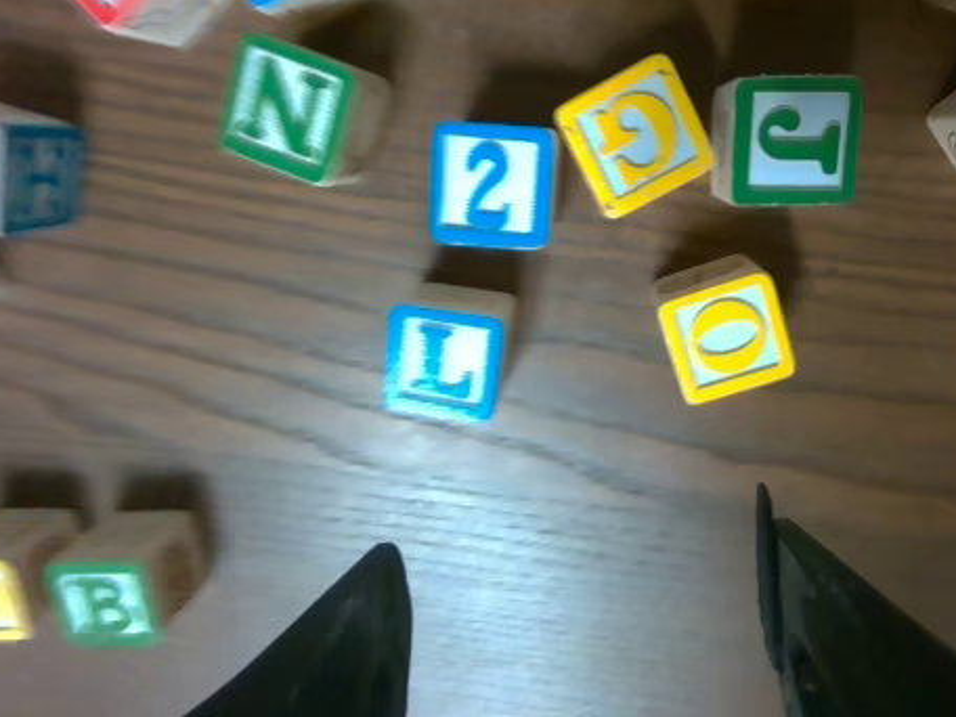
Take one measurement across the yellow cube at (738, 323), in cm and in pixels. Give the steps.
Actual size ≈ 3.0 cm
Edges: (667, 347), (780, 309)
Size in pixels = √((780 - 667)² + (347 - 309)²) = 119 px
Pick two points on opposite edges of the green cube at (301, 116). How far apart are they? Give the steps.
Actual size ≈ 2.9 cm
Edges: (282, 171), (322, 56)
Size in pixels = √((322 - 282)² + (171 - 56)²) = 122 px
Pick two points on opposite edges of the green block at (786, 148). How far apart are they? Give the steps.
Actual size ≈ 2.9 cm
Edges: (786, 76), (786, 204)
Size in pixels = 204 - 76 = 128 px
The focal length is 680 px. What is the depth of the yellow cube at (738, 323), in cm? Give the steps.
Distance from the camera = focal length × actual size / size in pixels = 680 × 3.0 / 119 = 17.1 cm
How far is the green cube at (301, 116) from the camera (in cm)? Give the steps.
Distance from the camera = focal length × actual size / size in pixels = 680 × 2.9 / 122 = 16.2 cm
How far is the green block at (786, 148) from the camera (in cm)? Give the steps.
Distance from the camera = focal length × actual size / size in pixels = 680 × 2.9 / 128 = 15.4 cm
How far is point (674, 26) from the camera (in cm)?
18.3
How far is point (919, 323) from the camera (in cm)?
20.3
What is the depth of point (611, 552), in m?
0.23
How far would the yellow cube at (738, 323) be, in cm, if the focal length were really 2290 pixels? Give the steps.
Distance from the camera = focal length × actual size / size in pixels = 2290 × 3.0 / 119 = 57.7 cm
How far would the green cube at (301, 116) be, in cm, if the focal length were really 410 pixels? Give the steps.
Distance from the camera = focal length × actual size / size in pixels = 410 × 2.9 / 122 = 9.7 cm
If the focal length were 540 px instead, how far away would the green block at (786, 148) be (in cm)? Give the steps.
Distance from the camera = focal length × actual size / size in pixels = 540 × 2.9 / 128 = 12.2 cm
